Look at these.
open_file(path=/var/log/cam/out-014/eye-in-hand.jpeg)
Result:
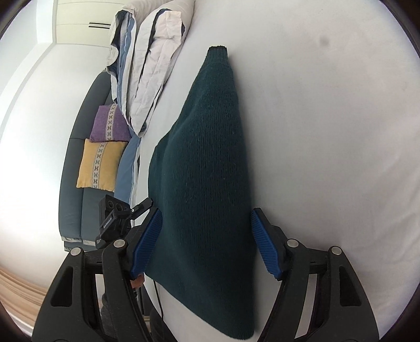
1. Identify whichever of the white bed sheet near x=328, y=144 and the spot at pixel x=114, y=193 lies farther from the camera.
The spot at pixel x=114, y=193.
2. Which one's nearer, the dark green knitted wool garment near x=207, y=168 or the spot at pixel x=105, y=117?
The dark green knitted wool garment near x=207, y=168.
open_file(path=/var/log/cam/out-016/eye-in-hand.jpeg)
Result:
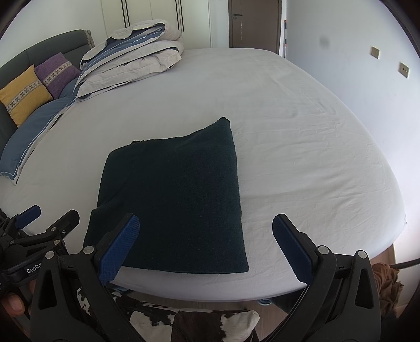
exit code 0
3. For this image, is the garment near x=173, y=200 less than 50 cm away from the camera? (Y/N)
Y.
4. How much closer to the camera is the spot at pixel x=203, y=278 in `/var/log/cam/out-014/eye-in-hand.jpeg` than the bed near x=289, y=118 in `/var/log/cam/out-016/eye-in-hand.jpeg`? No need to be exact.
29 cm.
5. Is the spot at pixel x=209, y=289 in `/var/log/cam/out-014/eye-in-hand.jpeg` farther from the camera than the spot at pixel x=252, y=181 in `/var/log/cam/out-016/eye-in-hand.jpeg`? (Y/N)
N.
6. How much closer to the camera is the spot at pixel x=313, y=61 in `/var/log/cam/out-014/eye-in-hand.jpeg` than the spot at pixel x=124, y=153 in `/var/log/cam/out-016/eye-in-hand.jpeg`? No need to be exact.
24 cm.
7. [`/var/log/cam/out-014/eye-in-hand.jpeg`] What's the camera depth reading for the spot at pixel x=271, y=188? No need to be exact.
12 cm.
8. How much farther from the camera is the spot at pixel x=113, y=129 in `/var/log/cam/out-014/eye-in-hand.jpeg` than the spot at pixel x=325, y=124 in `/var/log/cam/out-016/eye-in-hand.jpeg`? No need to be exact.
95 cm.
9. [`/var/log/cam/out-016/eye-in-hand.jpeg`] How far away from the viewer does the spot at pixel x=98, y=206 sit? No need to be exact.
25 cm.
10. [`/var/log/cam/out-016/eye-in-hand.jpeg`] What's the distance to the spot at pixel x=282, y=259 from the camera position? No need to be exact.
21 cm.
